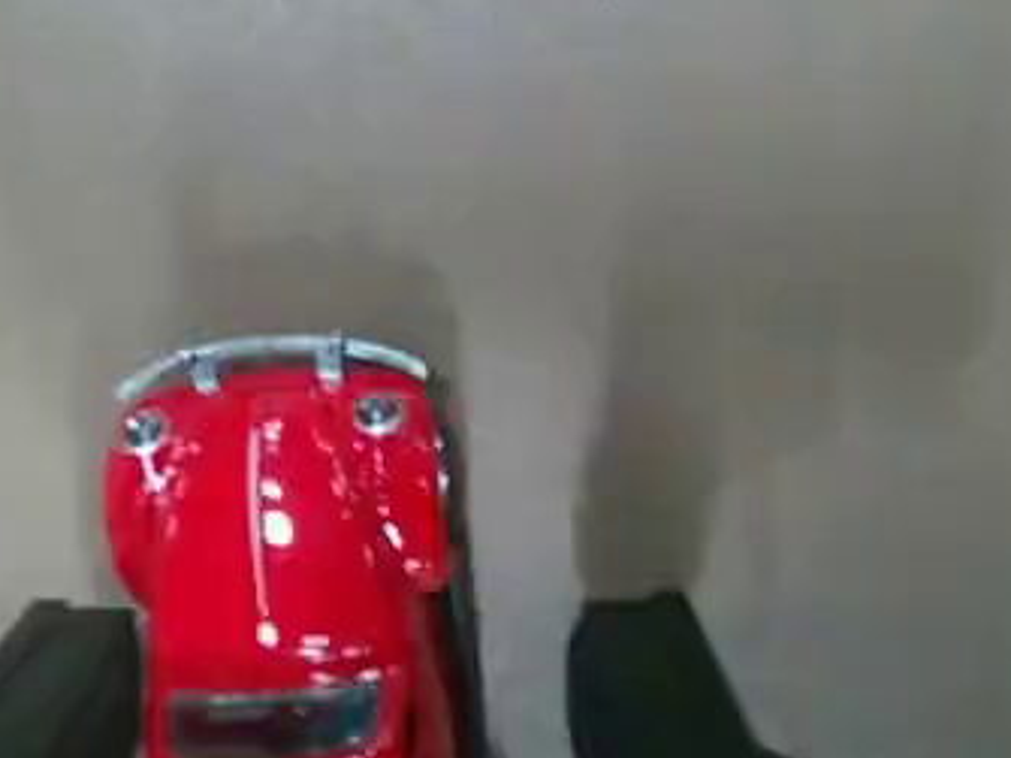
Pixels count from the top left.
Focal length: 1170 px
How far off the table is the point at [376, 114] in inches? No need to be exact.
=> around 0 inches
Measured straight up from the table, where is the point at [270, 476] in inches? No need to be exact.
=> around 1 inch
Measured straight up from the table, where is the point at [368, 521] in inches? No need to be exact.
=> around 1 inch
